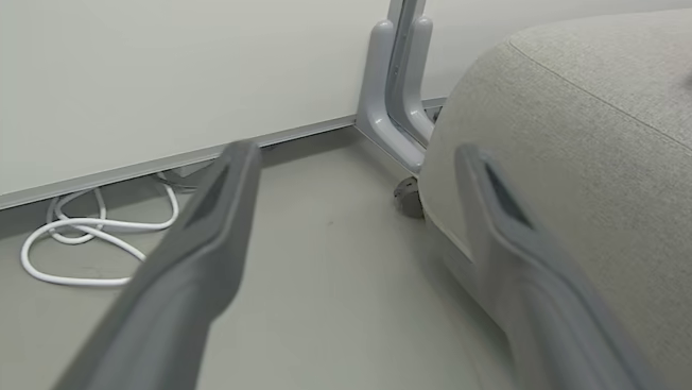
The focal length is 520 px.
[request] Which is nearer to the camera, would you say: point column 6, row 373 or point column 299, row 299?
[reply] Point column 6, row 373, it seems.
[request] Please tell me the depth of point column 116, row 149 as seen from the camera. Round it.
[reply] Its depth is about 63 cm.
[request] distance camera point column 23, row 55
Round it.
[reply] Its depth is about 51 cm.
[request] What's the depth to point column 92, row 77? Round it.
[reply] Roughly 56 cm.
